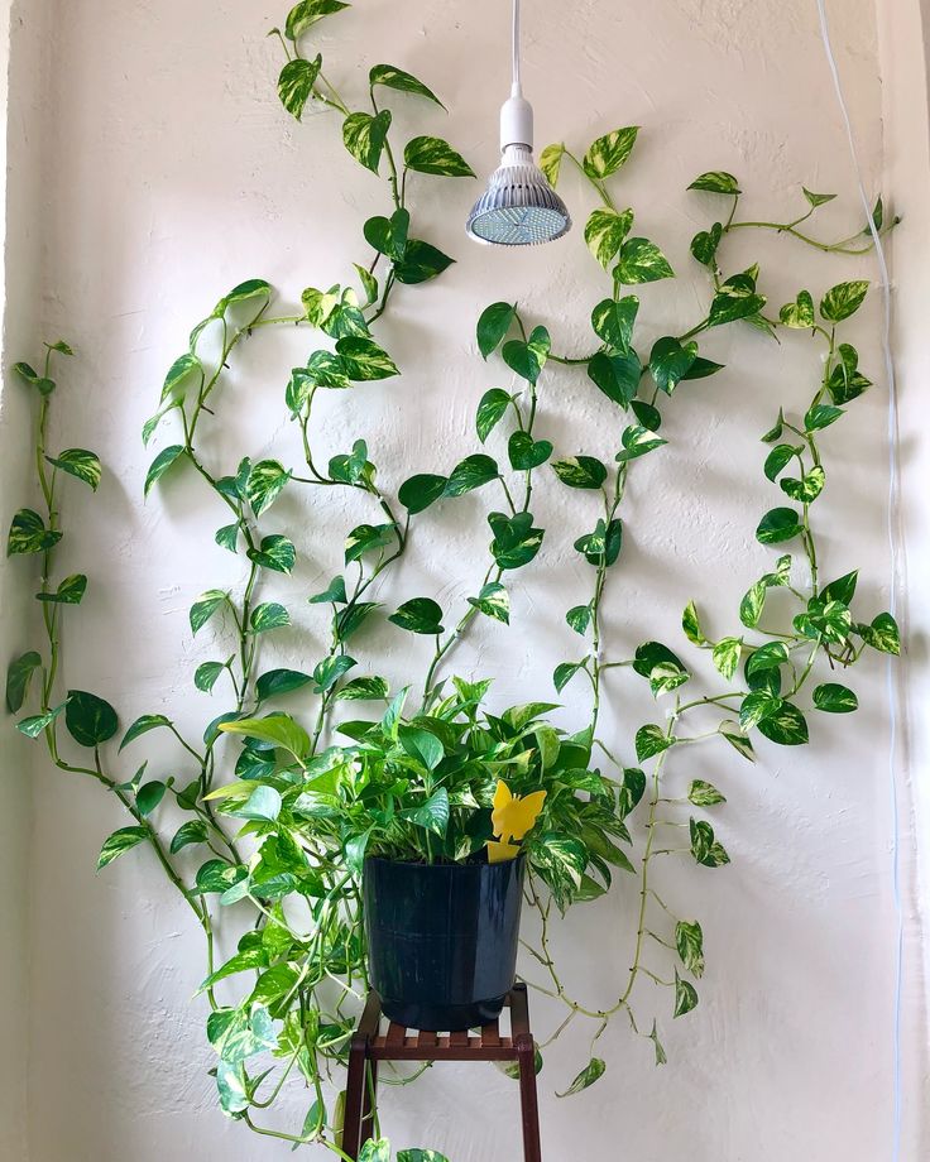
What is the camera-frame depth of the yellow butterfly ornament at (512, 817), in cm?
84.5
